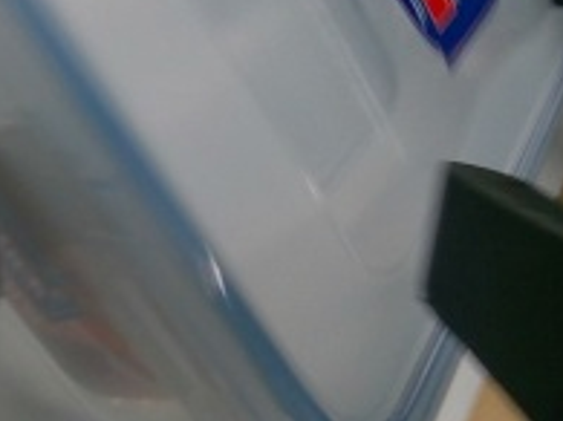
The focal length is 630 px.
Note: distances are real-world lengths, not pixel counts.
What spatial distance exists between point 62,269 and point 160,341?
0.063ft

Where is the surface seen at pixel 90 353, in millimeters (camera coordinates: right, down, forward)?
(-33, 25, 106)

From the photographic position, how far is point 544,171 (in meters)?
0.32

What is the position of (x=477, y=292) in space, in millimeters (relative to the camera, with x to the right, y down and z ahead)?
(27, 12, 96)

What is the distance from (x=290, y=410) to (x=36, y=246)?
0.151 feet

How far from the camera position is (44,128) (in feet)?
0.25

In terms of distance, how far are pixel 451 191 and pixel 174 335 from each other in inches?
1.85

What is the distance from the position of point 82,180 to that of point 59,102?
11 millimetres

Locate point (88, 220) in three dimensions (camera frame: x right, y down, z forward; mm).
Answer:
(-26, 1, 82)

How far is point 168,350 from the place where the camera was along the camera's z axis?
0.09m

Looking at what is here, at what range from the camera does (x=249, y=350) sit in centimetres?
8.9

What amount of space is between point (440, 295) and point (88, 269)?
55 mm

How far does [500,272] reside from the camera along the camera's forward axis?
9.2 centimetres

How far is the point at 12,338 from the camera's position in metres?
0.13

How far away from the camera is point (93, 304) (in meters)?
0.09

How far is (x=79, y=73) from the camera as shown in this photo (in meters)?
0.08

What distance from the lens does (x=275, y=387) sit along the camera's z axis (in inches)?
3.60

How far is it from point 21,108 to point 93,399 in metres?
0.08
